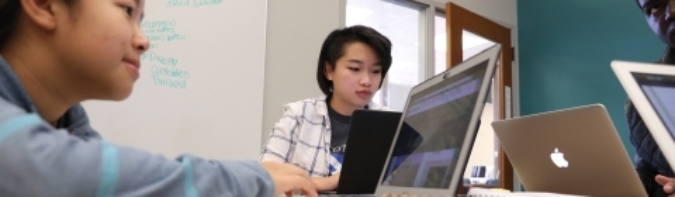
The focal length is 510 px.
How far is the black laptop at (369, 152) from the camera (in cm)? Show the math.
Edge pixels: (378, 110), (359, 194)
Real size: about 17.3 cm
Size in the image = sqrt((378 - 359)^2 + (194 - 110)^2) = 86 px
Distance = focal length * real size / size in the image = 510 * 17.3 / 86 = 102.6 cm
